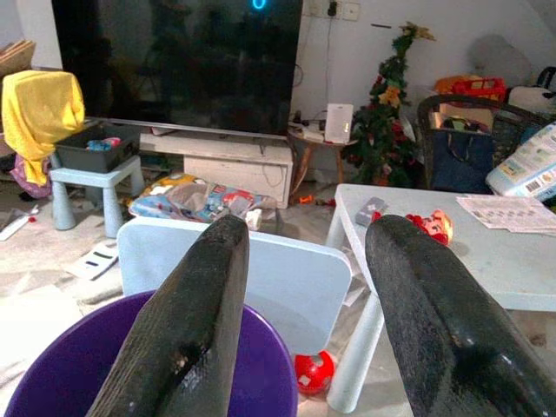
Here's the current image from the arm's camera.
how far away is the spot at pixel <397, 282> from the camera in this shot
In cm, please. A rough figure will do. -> 8 cm
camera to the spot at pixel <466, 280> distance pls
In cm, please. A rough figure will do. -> 7 cm
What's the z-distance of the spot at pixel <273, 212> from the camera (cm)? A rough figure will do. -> 152 cm
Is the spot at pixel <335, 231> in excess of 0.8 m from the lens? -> Yes
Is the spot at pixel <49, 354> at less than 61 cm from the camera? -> Yes
